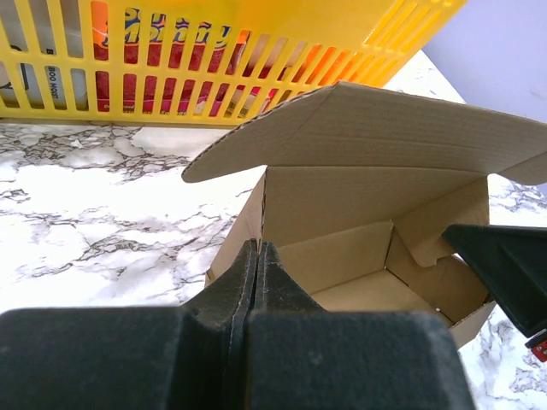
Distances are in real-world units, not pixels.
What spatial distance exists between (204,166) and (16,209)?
17.1cm

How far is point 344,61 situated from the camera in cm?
28.9

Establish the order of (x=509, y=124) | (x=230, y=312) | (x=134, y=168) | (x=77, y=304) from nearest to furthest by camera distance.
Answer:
(x=230, y=312)
(x=509, y=124)
(x=77, y=304)
(x=134, y=168)

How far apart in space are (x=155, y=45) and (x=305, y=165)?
0.152 m

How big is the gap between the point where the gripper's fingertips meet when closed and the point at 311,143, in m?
0.052

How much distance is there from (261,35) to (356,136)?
153mm

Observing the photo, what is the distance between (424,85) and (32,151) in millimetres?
593

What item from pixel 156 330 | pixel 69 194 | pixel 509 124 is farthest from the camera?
pixel 69 194

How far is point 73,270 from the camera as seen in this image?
209mm

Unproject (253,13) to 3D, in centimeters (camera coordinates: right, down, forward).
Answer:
(-1.5, -13.1, 22.2)

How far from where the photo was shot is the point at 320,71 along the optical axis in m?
0.294

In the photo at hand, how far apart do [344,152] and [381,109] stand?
31 mm

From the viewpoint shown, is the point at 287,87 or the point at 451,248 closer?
the point at 451,248

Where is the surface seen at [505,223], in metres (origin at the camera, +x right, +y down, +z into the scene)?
(0.307, 0.019, 0.442)

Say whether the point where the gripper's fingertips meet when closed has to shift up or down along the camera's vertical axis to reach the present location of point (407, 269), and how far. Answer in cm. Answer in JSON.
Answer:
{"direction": "down", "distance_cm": 3.1}

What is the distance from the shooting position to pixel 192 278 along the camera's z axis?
236mm

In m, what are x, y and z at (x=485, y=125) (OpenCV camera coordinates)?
(0.094, -0.038, 0.149)

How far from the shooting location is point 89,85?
0.233m

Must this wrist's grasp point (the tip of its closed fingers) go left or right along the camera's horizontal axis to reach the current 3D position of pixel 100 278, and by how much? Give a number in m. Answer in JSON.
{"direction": "left", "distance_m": 0.106}

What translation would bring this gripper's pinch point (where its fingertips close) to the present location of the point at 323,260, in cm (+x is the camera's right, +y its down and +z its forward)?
(4.1, 1.9, 9.6)

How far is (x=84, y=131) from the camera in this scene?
26.8 centimetres

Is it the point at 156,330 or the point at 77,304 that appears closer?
the point at 156,330

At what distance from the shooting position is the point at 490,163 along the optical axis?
0.200 metres

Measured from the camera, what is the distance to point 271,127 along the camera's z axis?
113mm

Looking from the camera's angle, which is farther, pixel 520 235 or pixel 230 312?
pixel 520 235

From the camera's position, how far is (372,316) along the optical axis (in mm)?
33

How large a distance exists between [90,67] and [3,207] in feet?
0.350
